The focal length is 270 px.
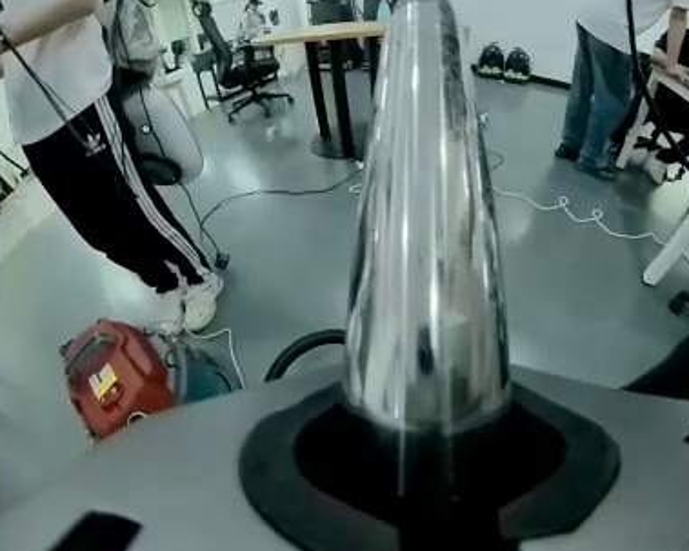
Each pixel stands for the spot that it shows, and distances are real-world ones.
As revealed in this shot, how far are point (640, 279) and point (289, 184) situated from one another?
185.7cm

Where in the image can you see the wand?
(422, 239)

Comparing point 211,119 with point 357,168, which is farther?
point 211,119

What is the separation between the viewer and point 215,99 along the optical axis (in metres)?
3.186

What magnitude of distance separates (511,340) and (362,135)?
167.0cm

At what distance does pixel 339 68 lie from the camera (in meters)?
1.247

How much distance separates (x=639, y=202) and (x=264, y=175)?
2.323 meters

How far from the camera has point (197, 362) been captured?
27.91 inches

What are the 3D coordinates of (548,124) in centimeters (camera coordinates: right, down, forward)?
(165.9, -124.9, 164.6)

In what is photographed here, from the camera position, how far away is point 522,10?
75.56 inches

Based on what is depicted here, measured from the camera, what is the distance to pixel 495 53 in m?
2.398

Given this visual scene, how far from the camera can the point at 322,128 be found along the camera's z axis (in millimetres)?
1861

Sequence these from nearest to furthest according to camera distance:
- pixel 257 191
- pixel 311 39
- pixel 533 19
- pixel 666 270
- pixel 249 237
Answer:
pixel 666 270 < pixel 311 39 < pixel 249 237 < pixel 257 191 < pixel 533 19

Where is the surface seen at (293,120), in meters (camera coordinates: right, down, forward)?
(-0.502, -1.317, 2.223)

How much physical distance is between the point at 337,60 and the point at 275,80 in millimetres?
2910

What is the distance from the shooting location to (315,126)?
6.729 ft

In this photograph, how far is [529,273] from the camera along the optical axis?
91.9cm

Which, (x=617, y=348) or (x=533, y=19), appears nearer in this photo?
(x=617, y=348)
